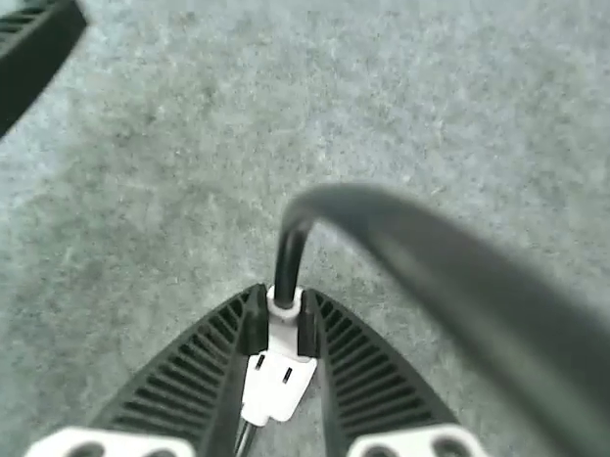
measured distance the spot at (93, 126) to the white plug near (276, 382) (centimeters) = 15.8
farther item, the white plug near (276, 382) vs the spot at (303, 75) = spot at (303, 75)
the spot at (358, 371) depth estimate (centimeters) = 9.7
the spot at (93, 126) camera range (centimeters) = 22.9
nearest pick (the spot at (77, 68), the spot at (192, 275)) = spot at (192, 275)
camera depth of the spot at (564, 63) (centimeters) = 22.6
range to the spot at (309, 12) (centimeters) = 24.2
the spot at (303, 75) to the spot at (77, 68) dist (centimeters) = 12.0
